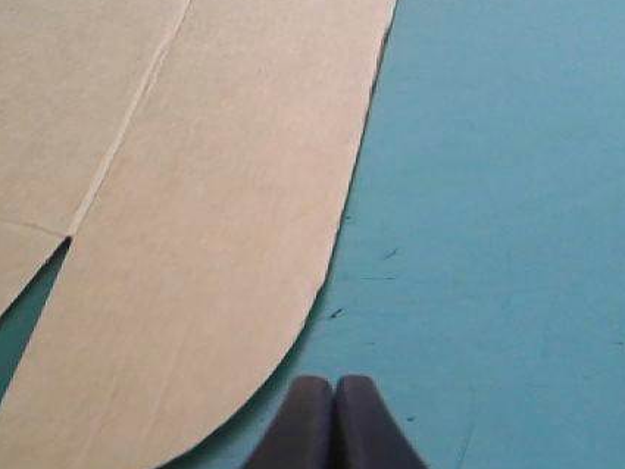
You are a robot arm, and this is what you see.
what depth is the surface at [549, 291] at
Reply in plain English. From the lens, the surface at [549, 291] is about 10.1 inches away.
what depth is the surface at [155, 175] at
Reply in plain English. From the lens, the surface at [155, 175] is about 11.1 inches away.
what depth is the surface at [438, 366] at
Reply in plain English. From the lens, the surface at [438, 366] is about 9.7 inches away.
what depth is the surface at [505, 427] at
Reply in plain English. From the lens, the surface at [505, 427] is about 9.2 inches away.
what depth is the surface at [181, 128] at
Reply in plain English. From the lens, the surface at [181, 128] is about 11.5 inches away.
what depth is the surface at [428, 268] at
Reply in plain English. From the lens, the surface at [428, 268] is about 10.4 inches away.
